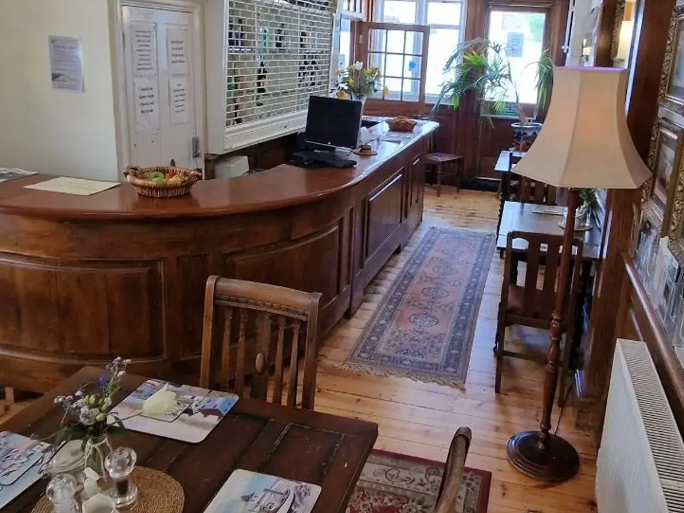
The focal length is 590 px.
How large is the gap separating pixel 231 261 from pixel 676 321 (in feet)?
6.13

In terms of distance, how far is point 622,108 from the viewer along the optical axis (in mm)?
1918

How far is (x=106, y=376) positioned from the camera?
1.58m

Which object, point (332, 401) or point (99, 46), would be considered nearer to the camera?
point (332, 401)

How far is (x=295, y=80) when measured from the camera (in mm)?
6103

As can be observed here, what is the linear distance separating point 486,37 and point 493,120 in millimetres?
1055

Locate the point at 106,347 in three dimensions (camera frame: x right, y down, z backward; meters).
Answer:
(-1.03, 0.39, -2.85)

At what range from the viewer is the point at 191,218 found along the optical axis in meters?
2.67

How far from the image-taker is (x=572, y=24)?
6.30 meters

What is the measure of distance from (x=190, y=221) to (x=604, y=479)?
6.33 feet

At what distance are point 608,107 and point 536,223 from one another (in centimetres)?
158

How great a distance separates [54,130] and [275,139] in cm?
227

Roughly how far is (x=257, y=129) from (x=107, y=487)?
4.57 meters

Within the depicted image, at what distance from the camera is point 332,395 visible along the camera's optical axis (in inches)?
120

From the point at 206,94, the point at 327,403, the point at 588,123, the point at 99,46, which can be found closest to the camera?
the point at 588,123

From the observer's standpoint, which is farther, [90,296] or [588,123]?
[90,296]

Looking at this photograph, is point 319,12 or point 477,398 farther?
point 319,12

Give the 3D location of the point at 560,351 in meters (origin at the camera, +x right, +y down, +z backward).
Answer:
(0.95, 0.40, -2.48)

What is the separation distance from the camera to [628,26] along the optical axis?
9.56 ft

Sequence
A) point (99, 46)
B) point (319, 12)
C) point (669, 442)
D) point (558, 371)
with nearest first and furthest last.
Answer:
point (669, 442) → point (558, 371) → point (99, 46) → point (319, 12)

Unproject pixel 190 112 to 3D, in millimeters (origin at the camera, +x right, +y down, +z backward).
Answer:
(-1148, -1147, -4720)

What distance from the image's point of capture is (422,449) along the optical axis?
105 inches

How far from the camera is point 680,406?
159cm
